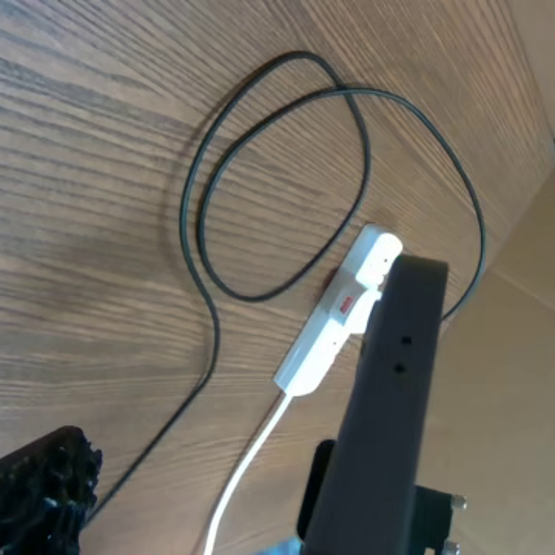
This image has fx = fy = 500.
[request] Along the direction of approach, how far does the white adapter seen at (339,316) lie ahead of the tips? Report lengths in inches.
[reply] Something like 14.4 in.
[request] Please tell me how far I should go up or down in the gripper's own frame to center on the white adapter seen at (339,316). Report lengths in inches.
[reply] Go 7.3 in down.
